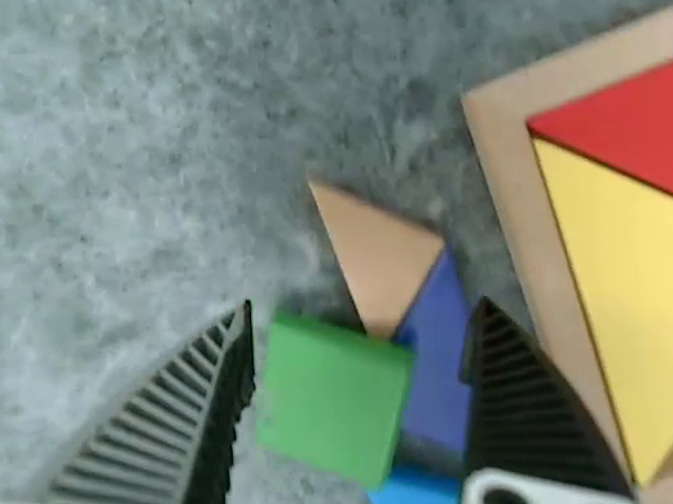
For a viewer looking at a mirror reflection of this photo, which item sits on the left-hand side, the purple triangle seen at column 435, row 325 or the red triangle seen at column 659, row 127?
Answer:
the red triangle
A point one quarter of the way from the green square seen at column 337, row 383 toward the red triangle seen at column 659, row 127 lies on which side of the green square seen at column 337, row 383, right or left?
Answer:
right
